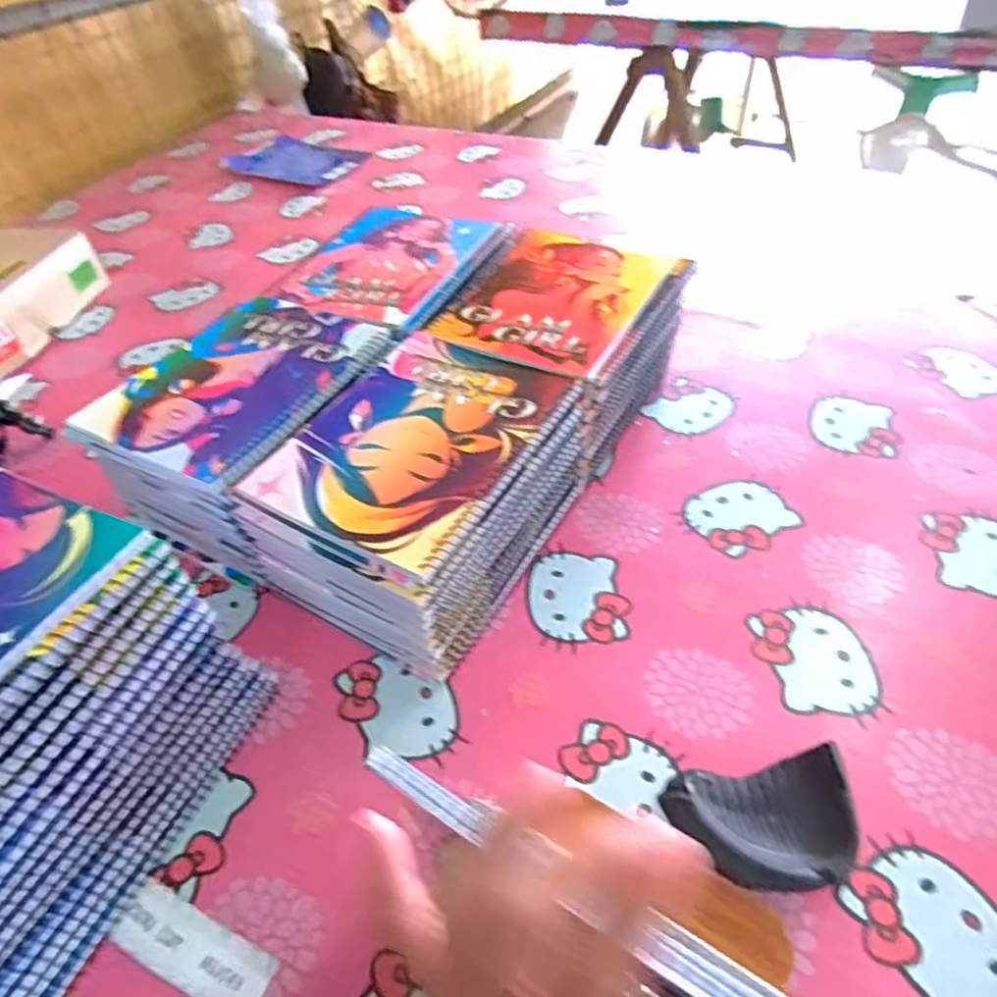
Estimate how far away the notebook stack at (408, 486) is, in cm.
50.3
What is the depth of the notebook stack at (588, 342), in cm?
61.6
